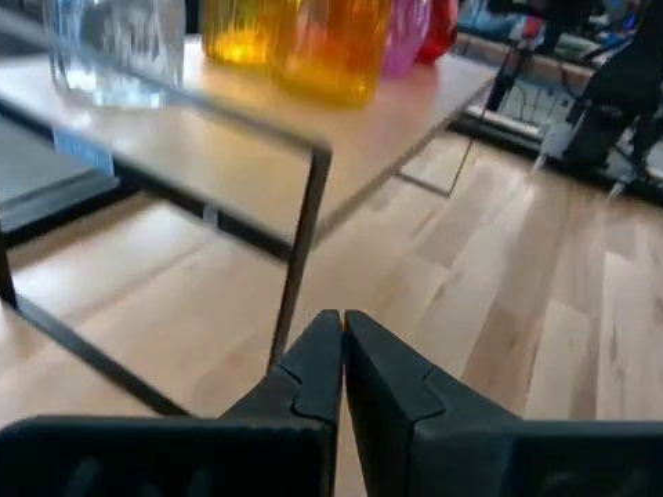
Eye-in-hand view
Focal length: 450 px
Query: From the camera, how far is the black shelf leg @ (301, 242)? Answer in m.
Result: Close to 0.148 m.
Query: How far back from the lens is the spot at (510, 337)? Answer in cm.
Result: I'd say 35.7 cm.
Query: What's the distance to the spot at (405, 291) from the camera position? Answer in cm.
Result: 37.7 cm or so.
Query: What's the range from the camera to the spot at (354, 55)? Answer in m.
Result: I'd estimate 0.255 m.
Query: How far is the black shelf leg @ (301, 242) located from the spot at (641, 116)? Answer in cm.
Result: Close to 64.6 cm.
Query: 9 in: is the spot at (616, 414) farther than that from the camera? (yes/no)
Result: yes
